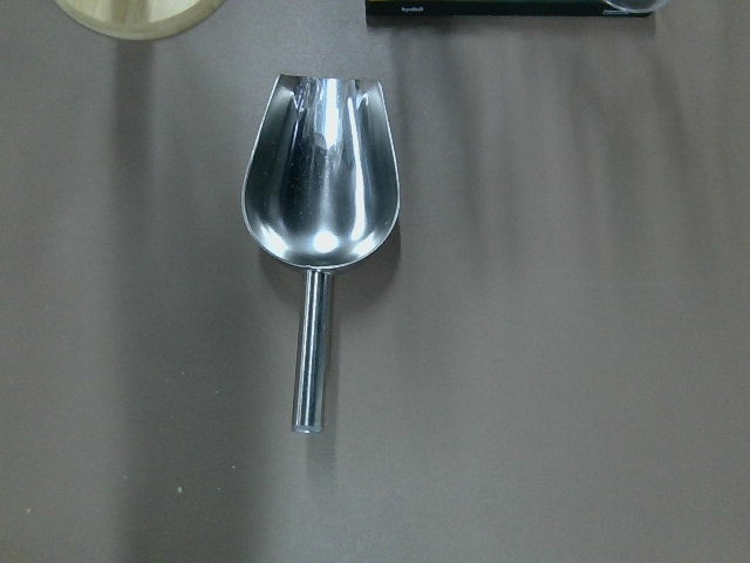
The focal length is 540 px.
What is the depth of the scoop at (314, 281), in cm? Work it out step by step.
Actual size ~ 23.0 cm
Edges: (305, 432), (328, 78)
Size in pixels = sqrt((328 - 305)**2 + (432 - 78)**2) = 355 px
Distance from the camera = focal length * actual size / size in pixels = 540 * 23.0 / 355 = 35.0 cm
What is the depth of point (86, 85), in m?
0.38
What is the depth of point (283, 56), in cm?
38.3
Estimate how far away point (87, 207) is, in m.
0.37
